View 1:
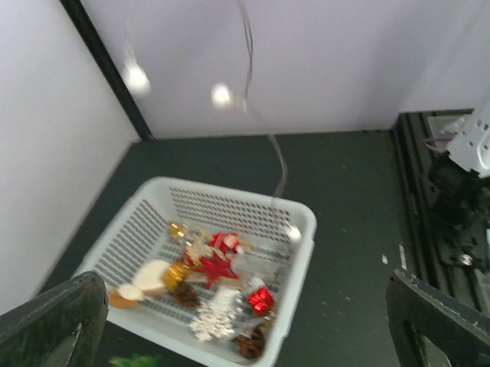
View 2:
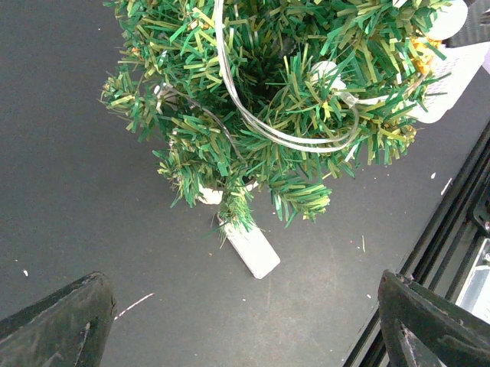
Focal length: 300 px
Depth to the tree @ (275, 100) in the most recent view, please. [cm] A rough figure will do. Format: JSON {"estimate_cm": 15}
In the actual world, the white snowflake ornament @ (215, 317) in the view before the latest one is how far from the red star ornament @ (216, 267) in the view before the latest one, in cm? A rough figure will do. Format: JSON {"estimate_cm": 9}
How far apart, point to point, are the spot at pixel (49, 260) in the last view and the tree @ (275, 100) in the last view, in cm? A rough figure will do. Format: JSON {"estimate_cm": 27}
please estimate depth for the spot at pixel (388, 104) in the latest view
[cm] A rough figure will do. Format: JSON {"estimate_cm": 13}
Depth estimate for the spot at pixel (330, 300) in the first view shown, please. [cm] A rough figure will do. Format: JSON {"estimate_cm": 49}
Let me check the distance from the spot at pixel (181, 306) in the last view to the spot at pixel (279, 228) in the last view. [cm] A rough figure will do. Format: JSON {"estimate_cm": 14}
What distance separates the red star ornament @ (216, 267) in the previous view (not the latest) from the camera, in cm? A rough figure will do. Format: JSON {"estimate_cm": 54}
